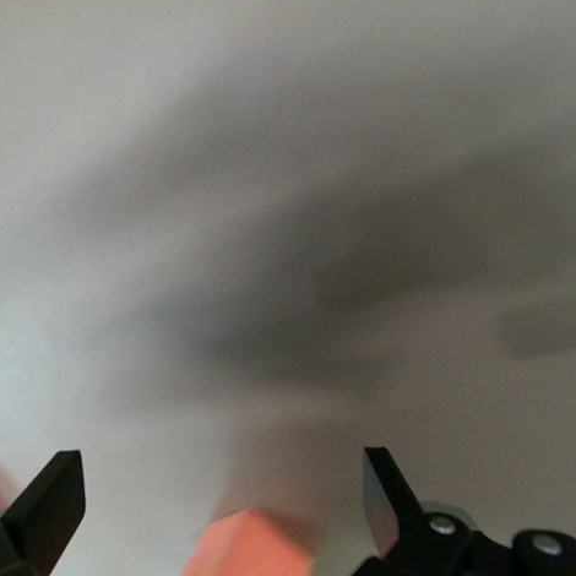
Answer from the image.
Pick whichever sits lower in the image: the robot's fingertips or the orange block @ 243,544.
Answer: the orange block @ 243,544
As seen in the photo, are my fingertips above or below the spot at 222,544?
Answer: above
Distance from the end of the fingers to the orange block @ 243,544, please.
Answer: 17.6 cm
